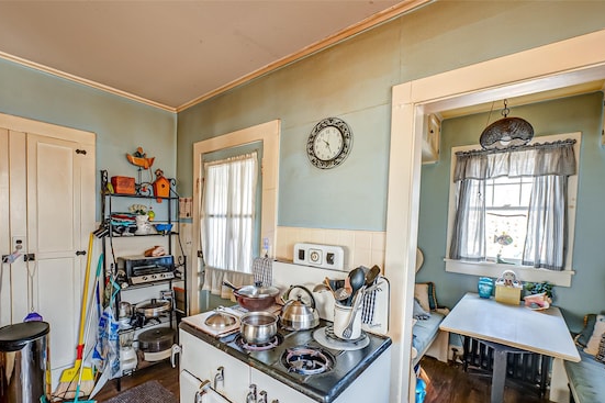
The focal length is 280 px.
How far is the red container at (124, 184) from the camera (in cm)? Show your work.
Opposite edges: (111, 185), (135, 185)
True size ≈ 21.5 cm
Apparent size = 135 − 111 = 24 px
Depth = focal length × true size / apparent size = 280 × 21.5 / 24 = 250.8 cm
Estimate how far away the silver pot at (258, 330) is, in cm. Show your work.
Opposite edges: (239, 328), (277, 328)
True size ≈ 18.4 cm
Apparent size = 277 − 239 = 38 px
Depth = focal length × true size / apparent size = 280 × 18.4 / 38 = 135.6 cm
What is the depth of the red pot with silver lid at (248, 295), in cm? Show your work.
Opposite edges: (226, 287), (279, 289)
True size ≈ 32.8 cm
Apparent size = √((279 − 226)² + (289 − 287)²) = 53 px
Depth = focal length × true size / apparent size = 280 × 32.8 / 53 = 173.3 cm
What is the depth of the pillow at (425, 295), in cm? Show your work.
Opposite edges: (429, 281), (429, 311)
True size ≈ 33.5 cm
Apparent size = 311 − 281 = 30 px
Depth = focal length × true size / apparent size = 280 × 33.5 / 30 = 312.7 cm
